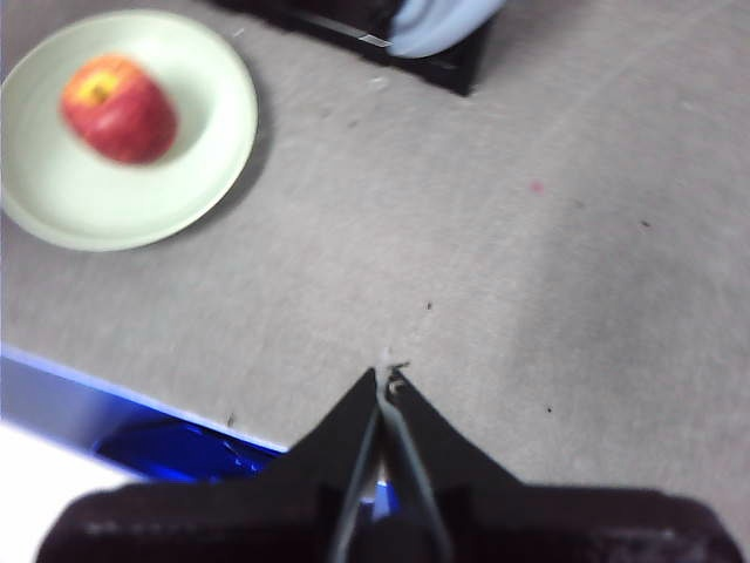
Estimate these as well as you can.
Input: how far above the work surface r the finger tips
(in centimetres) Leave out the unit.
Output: 24.9
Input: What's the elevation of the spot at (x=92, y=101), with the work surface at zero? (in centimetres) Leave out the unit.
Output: 6.6
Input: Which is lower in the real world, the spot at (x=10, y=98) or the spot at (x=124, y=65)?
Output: spot at (x=10, y=98)
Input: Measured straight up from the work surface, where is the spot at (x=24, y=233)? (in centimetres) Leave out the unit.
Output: 0.0
